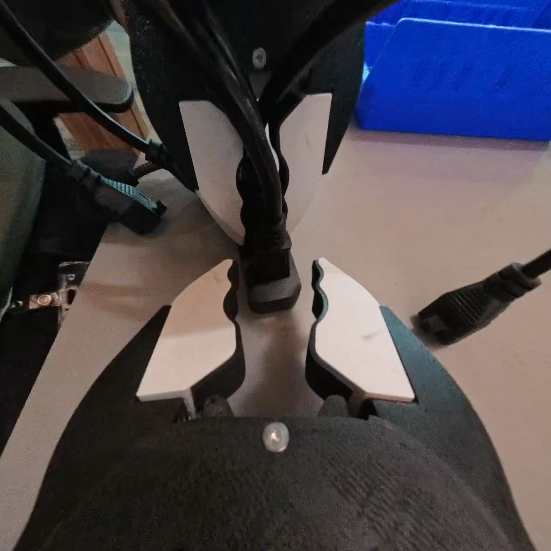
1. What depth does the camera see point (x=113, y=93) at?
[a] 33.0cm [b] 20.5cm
a
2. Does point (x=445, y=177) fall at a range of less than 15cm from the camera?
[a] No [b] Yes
a
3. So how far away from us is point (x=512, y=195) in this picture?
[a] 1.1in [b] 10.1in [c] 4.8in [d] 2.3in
b
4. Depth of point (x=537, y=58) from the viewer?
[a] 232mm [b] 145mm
a
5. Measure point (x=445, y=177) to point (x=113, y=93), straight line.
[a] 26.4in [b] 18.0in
b
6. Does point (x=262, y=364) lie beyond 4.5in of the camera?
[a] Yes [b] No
a
